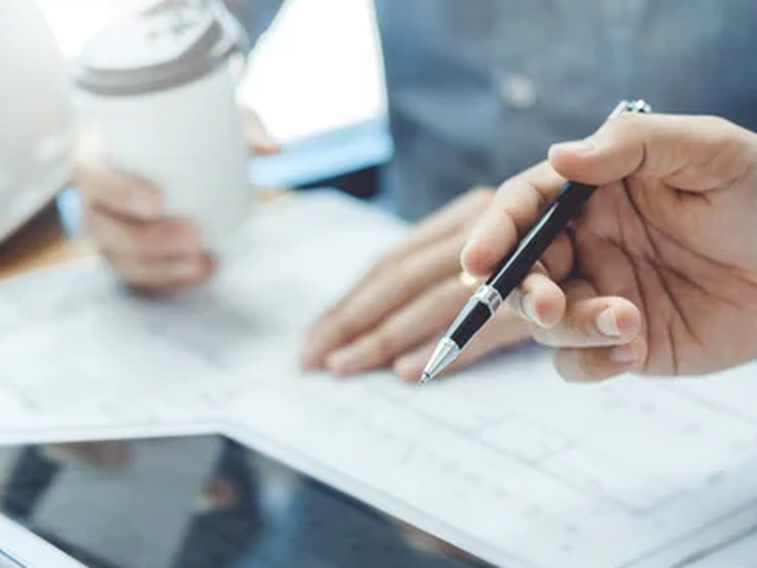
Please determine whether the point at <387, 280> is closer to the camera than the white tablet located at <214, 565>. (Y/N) N.
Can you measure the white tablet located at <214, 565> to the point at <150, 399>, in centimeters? 24.2 centimeters.
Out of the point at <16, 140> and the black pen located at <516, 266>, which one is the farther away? The point at <16, 140>.
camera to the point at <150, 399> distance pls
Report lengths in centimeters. 96.4 centimeters.
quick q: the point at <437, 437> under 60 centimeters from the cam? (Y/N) N.
